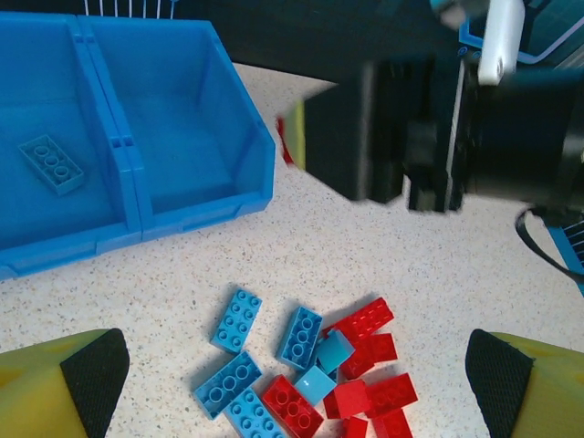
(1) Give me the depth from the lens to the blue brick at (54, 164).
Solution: 380 mm
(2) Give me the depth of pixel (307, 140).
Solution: 173 mm
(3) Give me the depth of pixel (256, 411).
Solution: 345 mm
